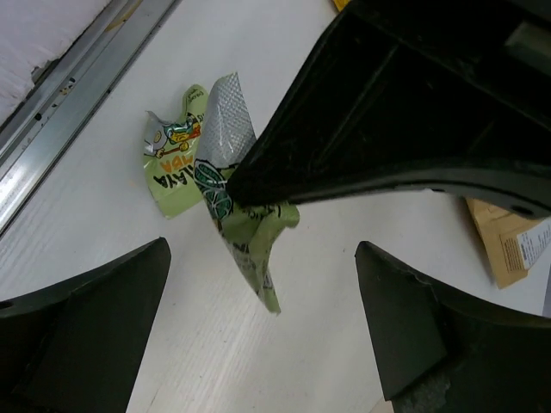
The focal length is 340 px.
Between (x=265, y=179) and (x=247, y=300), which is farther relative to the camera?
(x=247, y=300)

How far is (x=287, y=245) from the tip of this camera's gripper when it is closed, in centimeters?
19.9

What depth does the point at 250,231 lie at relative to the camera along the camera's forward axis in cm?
13.5

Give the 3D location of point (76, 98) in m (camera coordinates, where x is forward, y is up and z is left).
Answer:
(0.270, 0.092, 0.162)

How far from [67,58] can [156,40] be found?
0.250ft

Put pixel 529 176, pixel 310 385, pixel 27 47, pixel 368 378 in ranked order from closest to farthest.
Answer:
pixel 529 176 < pixel 27 47 < pixel 310 385 < pixel 368 378

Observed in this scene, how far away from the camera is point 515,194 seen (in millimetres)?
118

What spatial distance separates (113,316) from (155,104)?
0.797 ft

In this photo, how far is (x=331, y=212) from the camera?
0.377 m

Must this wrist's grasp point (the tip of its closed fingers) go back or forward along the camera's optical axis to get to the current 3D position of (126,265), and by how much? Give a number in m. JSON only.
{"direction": "back", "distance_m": 0.039}

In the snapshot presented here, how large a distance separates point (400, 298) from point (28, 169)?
0.274m

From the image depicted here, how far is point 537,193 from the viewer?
111 mm

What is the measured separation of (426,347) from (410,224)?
0.378m

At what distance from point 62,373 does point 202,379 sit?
0.245 meters

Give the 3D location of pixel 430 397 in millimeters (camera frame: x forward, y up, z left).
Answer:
(81, -45, -38)

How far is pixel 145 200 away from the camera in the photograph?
0.286 m

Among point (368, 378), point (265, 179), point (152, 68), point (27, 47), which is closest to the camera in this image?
point (265, 179)

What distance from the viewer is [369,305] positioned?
0.130 metres

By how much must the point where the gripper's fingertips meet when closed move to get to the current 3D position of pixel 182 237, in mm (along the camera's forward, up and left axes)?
(148, -6, 76)

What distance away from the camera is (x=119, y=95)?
0.285 m

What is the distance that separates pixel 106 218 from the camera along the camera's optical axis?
270 millimetres

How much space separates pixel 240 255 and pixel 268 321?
20.7 centimetres

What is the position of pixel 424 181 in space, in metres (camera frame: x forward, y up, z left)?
(0.120, 0.011, -0.053)

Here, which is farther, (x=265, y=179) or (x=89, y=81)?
(x=89, y=81)

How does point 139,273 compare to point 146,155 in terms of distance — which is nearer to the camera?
point 139,273

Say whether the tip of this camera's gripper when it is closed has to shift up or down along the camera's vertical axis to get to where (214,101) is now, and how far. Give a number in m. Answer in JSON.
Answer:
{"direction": "up", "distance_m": 0.062}

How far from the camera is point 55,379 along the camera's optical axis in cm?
7.3
